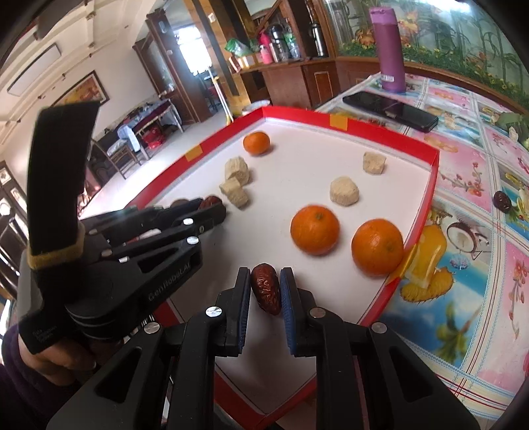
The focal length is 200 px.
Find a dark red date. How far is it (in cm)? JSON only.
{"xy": [263, 279], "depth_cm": 11.3}
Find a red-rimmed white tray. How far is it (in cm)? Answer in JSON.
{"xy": [316, 148], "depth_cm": 21.5}
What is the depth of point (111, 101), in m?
2.934
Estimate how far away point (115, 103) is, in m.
3.029
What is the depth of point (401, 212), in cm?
13.7
